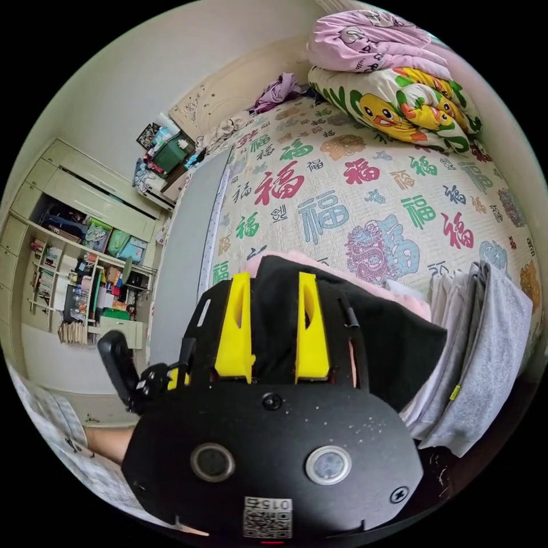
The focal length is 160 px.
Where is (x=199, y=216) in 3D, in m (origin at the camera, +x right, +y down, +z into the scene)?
(-0.489, -0.405, 0.913)

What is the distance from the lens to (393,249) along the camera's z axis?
1.198 ft

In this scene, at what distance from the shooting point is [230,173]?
35.99 inches

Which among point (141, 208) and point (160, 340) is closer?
point (160, 340)

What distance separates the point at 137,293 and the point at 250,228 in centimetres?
354.0

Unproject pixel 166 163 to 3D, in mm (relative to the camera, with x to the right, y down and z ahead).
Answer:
(-1519, -1610, 1578)

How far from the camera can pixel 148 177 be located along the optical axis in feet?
5.340

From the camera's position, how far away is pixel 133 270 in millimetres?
2253

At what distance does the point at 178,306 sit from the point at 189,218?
0.620m

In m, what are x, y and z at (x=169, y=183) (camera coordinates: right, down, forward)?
(-1.485, -1.339, 1.720)

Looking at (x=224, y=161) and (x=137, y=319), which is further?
(x=137, y=319)

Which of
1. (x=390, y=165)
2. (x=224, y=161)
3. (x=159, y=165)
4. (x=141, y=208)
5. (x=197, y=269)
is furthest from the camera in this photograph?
(x=141, y=208)

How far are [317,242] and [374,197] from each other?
0.250 metres

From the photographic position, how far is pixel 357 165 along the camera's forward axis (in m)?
0.480

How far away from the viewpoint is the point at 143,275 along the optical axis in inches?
95.04

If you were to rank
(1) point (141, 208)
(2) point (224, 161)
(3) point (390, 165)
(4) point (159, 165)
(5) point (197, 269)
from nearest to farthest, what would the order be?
(3) point (390, 165) → (5) point (197, 269) → (2) point (224, 161) → (4) point (159, 165) → (1) point (141, 208)

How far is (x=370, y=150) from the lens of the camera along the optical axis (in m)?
0.466

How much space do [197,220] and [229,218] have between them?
319mm

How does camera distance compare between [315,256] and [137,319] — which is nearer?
[315,256]

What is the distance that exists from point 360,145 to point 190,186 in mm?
1393

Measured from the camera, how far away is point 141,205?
2.239m

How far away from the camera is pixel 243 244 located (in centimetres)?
64.2

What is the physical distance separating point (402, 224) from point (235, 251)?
61.0 cm
